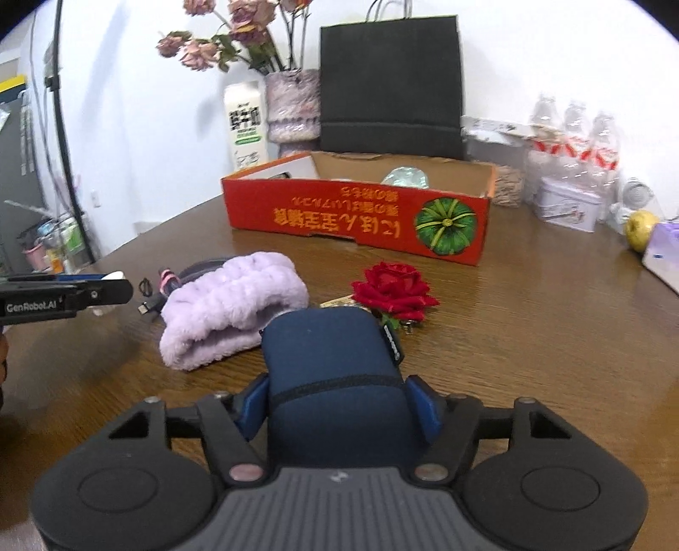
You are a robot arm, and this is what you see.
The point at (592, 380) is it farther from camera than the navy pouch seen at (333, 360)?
yep
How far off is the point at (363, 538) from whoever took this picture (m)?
0.039
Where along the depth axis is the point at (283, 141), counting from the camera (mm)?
535
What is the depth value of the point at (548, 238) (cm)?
35.0
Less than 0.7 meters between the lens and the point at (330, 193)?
yep
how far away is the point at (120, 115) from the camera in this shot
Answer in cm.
80.9
